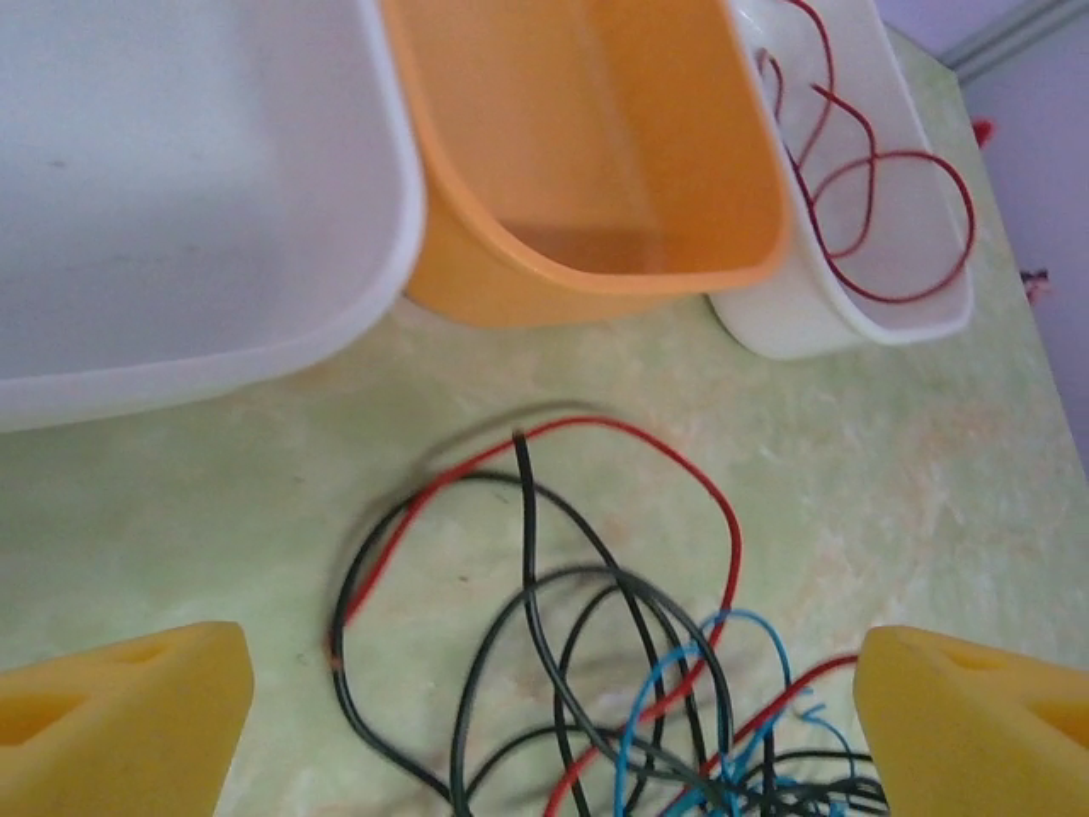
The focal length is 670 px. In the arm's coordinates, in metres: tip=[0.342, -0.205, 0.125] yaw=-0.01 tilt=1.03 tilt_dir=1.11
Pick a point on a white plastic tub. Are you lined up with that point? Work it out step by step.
White plastic tub: pixel (213, 188)
Spot straight below the gripper: (312, 638)
Offset right in the picture ≈ -0.048 m
Offset up in the picture ≈ 0.120 m
Picture right, in the arm's axes = (cos(yaw), sin(yaw)) = (cos(-0.01), sin(-0.01)) = (1.000, -0.010)
Picture up, in the arm's axes = (-sin(yaw), cos(yaw)) = (0.010, 1.000)
Move = offset right · picture right + offset up · picture up = -0.048 · (1.000, -0.010) + 0.120 · (0.010, 1.000) = (-0.047, 0.120) m
Goal = tip + move = (0.342, -0.205) + (-0.047, 0.120) = (0.295, -0.085) m
Length of the move = √((-0.047)² + 0.120²) = 0.129 m
Lined up (within 0.02 m)? 0.129 ≥ 0.02, so no
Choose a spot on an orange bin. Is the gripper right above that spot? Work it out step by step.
Orange bin: pixel (606, 179)
Spot straight below the gripper: (312, 638)
Offset right in the picture ≈ 0.098 m
Offset up in the picture ≈ 0.193 m
Picture right, in the arm's axes = (cos(yaw), sin(yaw)) = (cos(-0.01), sin(-0.01)) = (1.000, -0.010)
Picture up, in the arm's axes = (-sin(yaw), cos(yaw)) = (0.010, 1.000)
Move = offset right · picture right + offset up · picture up = 0.098 · (1.000, -0.010) + 0.193 · (0.010, 1.000) = (0.100, 0.192) m
Goal = tip + move = (0.342, -0.205) + (0.100, 0.192) = (0.442, -0.013) m
Length of the move = √(0.100² + 0.192²) = 0.216 m
Lined up (within 0.02 m)? 0.216 ≥ 0.02, so no
